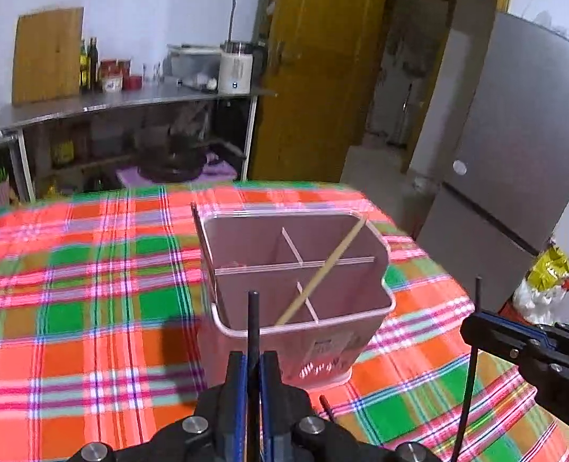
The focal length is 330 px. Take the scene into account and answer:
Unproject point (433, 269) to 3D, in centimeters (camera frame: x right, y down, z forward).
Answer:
(24.2, 5.5, 48.7)

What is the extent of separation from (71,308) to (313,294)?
0.26 metres

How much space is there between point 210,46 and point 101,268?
1410 mm

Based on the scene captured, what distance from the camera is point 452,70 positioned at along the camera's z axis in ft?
7.92

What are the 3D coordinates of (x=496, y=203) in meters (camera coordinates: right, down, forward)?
(0.788, -0.130, 1.024)

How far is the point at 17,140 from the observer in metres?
0.80

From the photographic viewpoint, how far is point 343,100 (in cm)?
193.0

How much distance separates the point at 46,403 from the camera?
201mm

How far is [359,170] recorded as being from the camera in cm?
286.8

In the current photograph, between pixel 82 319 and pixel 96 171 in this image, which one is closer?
pixel 82 319

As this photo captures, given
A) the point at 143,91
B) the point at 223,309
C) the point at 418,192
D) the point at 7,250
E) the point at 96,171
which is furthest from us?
the point at 418,192

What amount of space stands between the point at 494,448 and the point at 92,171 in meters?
1.73

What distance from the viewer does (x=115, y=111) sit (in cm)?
131.9

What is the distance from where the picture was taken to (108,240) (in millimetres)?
402

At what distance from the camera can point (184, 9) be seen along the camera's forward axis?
132.4 cm

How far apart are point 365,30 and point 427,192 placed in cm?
156.2

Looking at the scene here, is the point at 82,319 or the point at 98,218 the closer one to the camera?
the point at 82,319

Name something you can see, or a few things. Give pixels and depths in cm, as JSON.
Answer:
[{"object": "steel shelf", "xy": [132, 101], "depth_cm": 106.1}, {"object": "black chopstick", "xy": [253, 319], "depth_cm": 12.9}, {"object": "wooden chopstick", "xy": [325, 271], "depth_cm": 24.3}, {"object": "plaid cloth", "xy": [58, 329], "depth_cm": 26.7}, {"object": "yellow door", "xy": [328, 38], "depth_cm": 157.5}, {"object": "pink utensil holder", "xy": [301, 329], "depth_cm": 21.6}]
